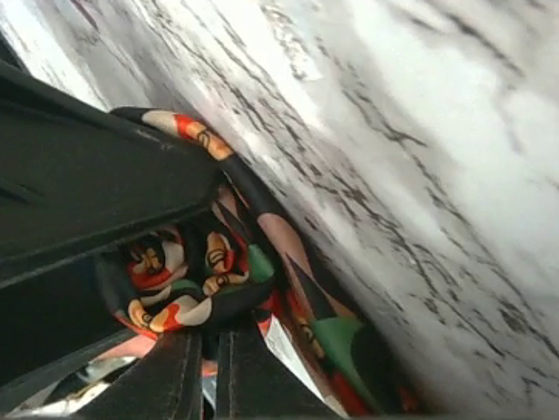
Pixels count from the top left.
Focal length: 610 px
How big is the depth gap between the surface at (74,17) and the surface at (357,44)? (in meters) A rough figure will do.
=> Close to 0.11 meters.
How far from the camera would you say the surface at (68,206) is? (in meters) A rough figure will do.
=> Roughly 0.12 meters from the viewpoint.
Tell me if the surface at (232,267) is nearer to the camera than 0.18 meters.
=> Yes.
